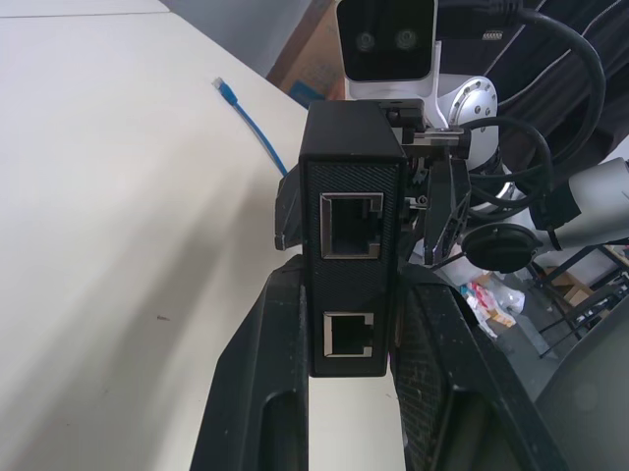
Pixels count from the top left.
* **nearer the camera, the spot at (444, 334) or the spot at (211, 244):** the spot at (444, 334)
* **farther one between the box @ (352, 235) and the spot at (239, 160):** the spot at (239, 160)
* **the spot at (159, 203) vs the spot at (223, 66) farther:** the spot at (223, 66)
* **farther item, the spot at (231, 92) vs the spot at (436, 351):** the spot at (231, 92)
